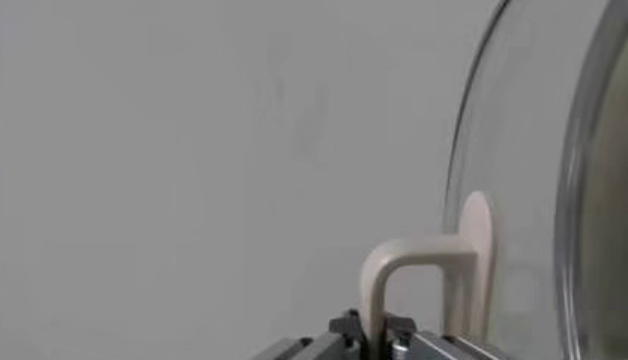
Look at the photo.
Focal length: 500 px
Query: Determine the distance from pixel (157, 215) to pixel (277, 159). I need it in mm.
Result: It comes to 152 millimeters.
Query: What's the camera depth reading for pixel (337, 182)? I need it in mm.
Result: The depth is 530 millimeters.
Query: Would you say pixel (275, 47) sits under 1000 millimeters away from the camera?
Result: yep
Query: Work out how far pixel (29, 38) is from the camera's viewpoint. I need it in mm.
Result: Estimated at 586 millimeters.
